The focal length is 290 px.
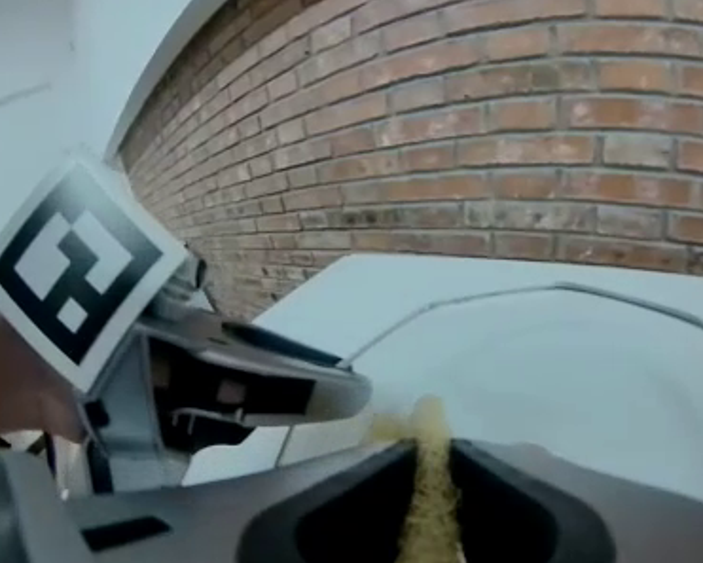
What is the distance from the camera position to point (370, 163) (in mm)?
598

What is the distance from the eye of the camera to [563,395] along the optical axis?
0.598ft

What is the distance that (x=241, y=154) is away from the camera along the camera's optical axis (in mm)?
868

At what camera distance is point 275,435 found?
258 millimetres

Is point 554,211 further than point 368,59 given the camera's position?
No

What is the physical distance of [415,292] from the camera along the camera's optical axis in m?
0.398

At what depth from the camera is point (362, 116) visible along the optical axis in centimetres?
55.6

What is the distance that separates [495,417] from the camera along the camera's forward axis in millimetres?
194

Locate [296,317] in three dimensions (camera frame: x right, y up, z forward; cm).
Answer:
(-8.2, -5.3, 43.5)

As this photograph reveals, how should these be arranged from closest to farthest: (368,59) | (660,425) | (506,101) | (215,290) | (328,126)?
(660,425) → (506,101) → (368,59) → (328,126) → (215,290)

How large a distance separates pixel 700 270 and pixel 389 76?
66.9cm

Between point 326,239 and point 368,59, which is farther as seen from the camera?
point 326,239

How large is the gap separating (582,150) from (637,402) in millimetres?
386

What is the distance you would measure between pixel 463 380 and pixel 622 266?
1.307 ft

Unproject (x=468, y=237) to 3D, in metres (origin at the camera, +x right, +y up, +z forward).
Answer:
(0.228, 0.089, 0.529)

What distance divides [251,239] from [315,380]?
3.265ft

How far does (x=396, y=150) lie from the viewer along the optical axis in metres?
0.544
